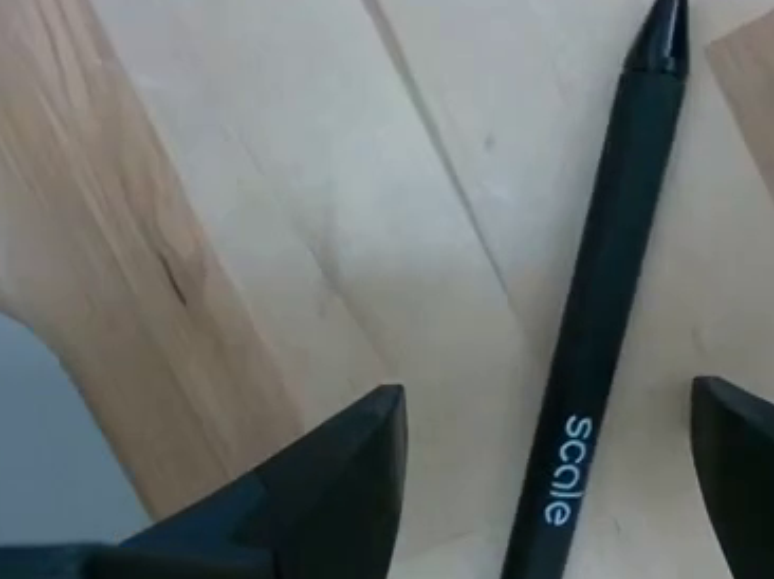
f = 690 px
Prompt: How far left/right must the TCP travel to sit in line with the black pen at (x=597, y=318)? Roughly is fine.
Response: right 8 millimetres

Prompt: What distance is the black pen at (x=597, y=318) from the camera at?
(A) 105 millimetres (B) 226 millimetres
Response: A

